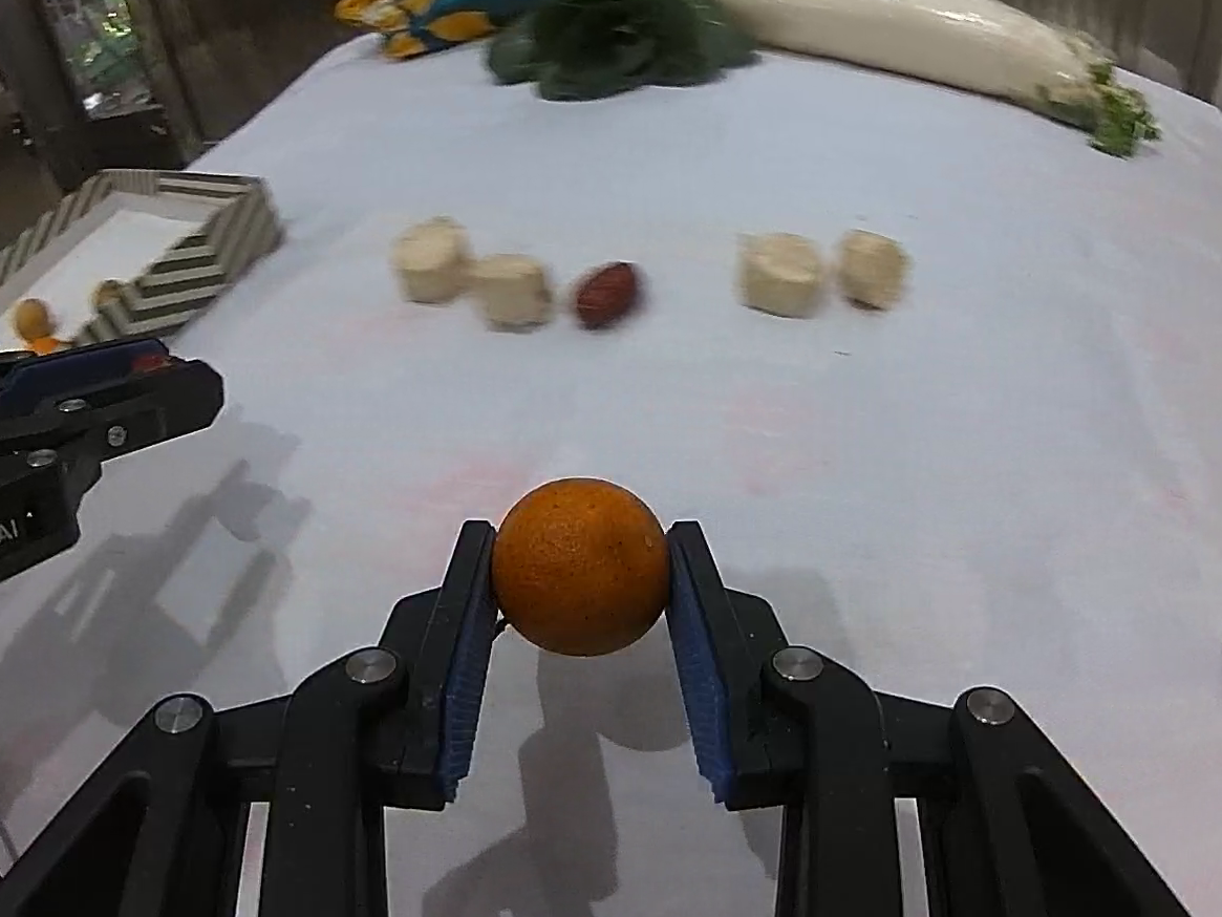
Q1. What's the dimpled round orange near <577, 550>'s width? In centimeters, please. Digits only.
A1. 3.0

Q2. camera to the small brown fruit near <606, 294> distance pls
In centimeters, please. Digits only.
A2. 22.1

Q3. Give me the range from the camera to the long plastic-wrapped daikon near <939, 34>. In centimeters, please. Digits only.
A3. 32.4

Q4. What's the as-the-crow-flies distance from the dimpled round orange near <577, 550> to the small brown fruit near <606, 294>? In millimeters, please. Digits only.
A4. 132

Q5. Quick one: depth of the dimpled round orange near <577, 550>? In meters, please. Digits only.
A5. 0.103

